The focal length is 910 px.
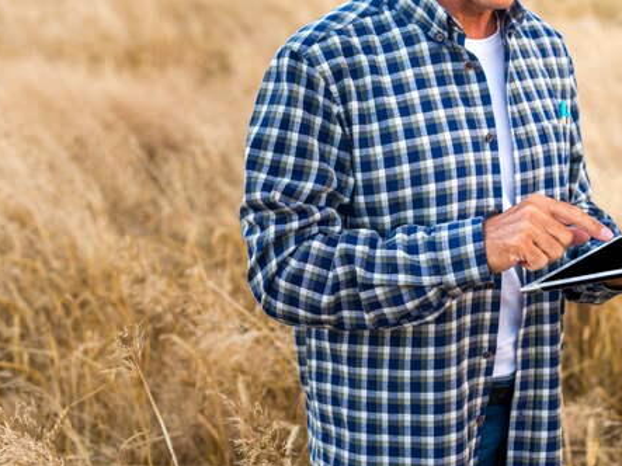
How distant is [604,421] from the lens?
9.42ft

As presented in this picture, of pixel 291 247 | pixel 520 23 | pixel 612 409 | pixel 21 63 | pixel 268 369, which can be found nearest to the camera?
pixel 291 247

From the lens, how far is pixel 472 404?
5.39ft

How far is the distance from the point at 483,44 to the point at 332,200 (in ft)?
1.45

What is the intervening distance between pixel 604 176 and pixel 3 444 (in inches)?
131

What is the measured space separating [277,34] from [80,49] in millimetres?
1990

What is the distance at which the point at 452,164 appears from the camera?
1537mm

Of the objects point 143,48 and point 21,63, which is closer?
point 21,63

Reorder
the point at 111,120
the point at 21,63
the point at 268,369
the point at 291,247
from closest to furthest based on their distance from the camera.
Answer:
the point at 291,247
the point at 268,369
the point at 111,120
the point at 21,63

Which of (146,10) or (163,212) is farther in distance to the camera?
(146,10)

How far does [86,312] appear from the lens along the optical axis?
3170mm

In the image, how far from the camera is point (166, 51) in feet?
28.5

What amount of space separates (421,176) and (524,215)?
0.23m

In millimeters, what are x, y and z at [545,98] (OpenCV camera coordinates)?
(445, -255, 1731)

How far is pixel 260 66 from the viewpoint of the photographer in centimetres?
767

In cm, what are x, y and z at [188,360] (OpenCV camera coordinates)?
(-40, 42, 298)

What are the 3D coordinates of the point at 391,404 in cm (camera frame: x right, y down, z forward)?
(14, 30, 159)

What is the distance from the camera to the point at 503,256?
1367 mm

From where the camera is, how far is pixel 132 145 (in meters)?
5.00

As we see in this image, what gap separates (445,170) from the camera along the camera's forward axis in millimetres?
1533

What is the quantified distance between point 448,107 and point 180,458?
1.55 m

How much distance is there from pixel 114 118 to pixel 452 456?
15.0 feet

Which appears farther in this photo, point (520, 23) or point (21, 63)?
point (21, 63)
